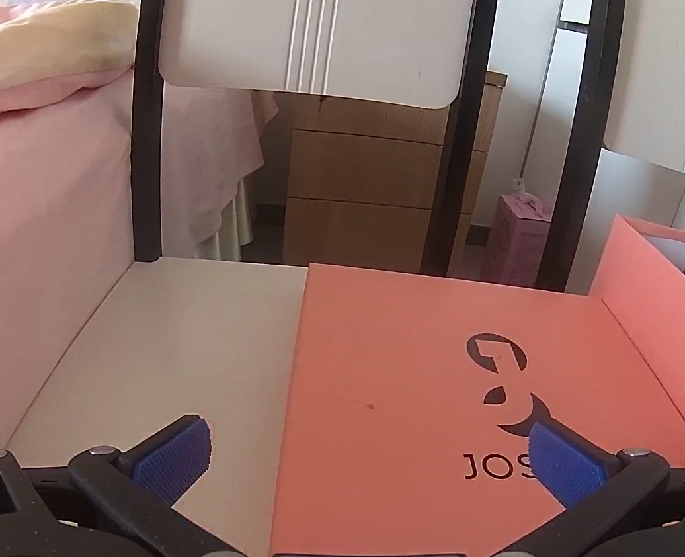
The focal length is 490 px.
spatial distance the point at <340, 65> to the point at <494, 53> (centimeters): 98.9
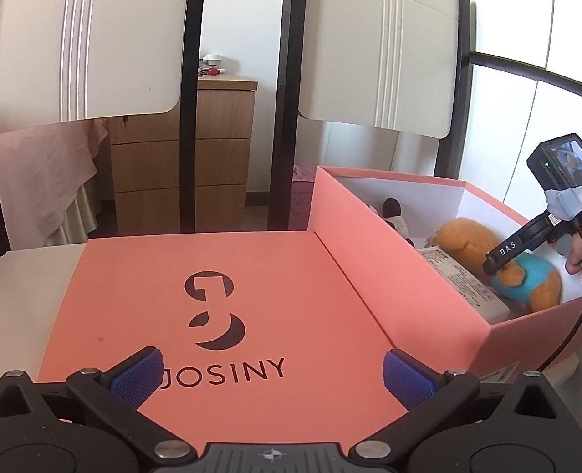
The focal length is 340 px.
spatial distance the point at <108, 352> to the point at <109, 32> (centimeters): 38.0
